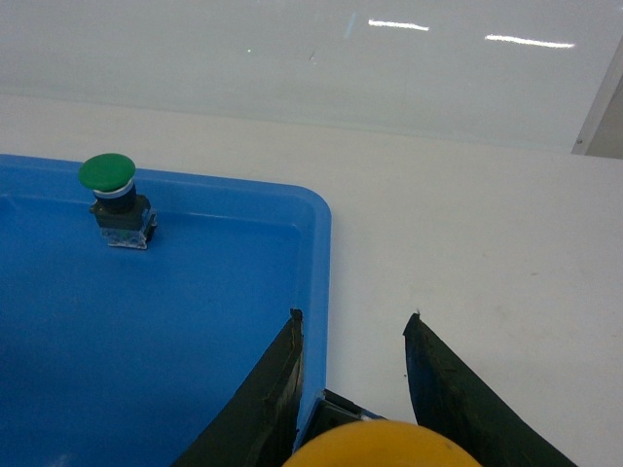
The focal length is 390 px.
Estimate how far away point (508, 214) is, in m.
0.408
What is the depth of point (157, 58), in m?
0.457
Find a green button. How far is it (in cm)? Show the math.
Location: (107, 172)
Edge pixels: (79, 172), (134, 172)
Apparent span = 134 − 79 = 55 px
Real span ≈ 3.7 cm
Distance from the camera = focal length × real span ÷ apparent span = 390 × 3.7 ÷ 55 = 26.2 cm
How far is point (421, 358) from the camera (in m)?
0.086
